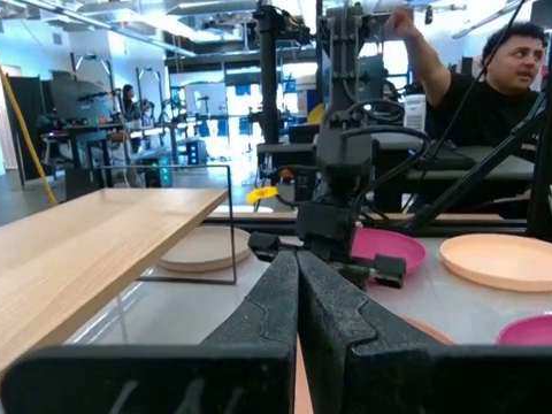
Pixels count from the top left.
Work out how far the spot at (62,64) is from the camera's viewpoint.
around 468.0 centimetres

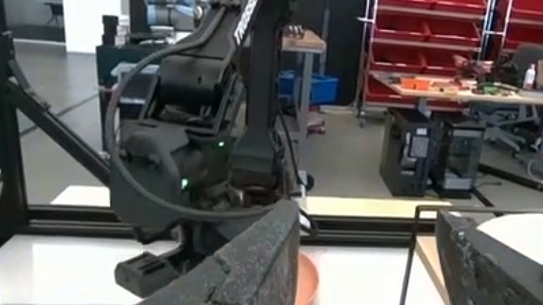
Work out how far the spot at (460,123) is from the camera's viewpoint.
around 287.9 centimetres

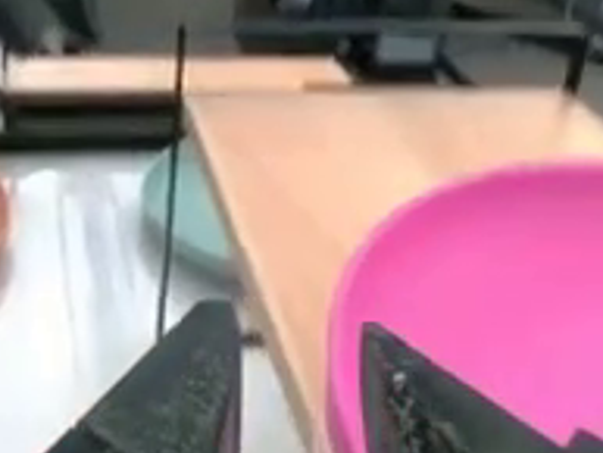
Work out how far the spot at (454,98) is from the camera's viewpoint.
around 48.4 centimetres

